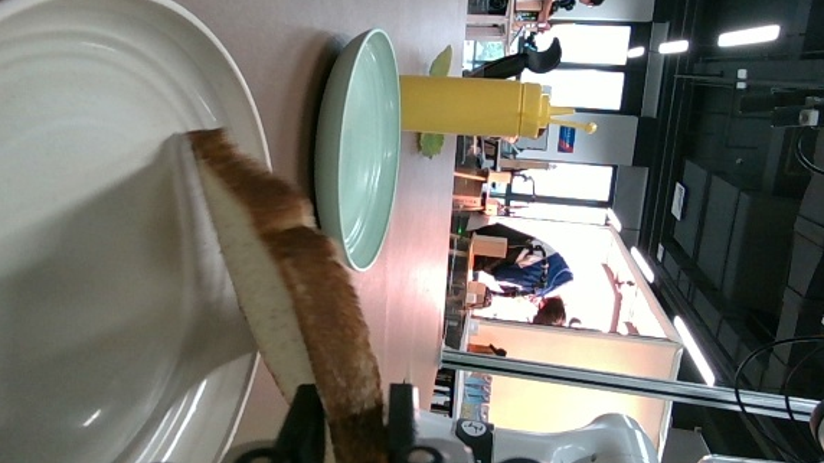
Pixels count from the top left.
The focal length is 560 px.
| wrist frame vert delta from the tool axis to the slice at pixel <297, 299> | Up: 0.038 metres |
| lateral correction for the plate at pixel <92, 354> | Left: 0.088 metres |
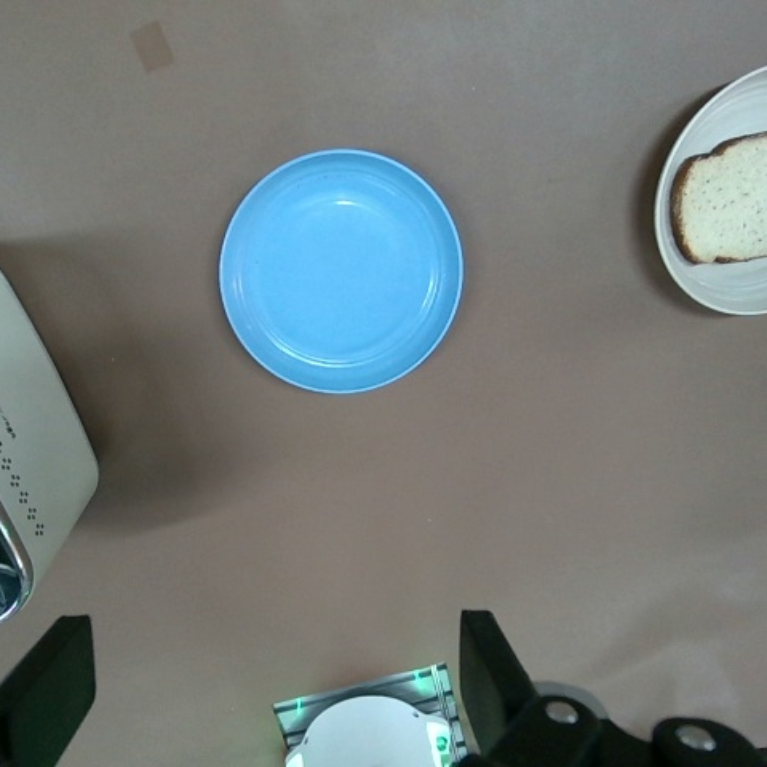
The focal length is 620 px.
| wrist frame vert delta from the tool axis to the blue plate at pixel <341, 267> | Up: 0.133 metres |
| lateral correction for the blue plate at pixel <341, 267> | Right: 0.027 metres |
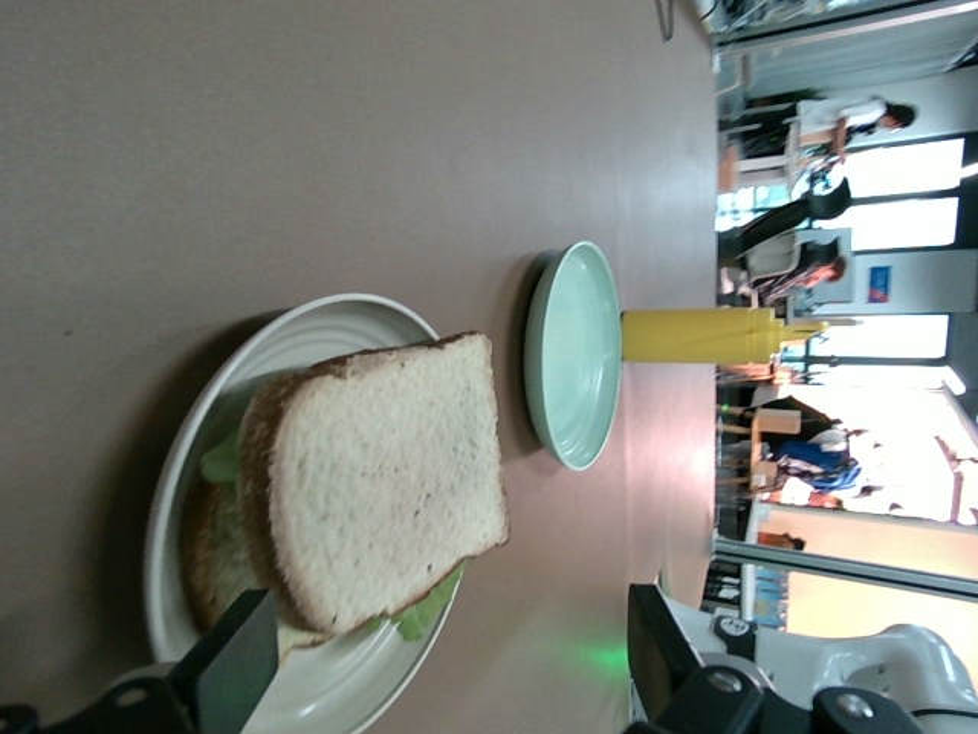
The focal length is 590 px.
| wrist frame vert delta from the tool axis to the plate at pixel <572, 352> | Up: 0.047 metres |
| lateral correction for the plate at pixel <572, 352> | Right: 0.083 metres |
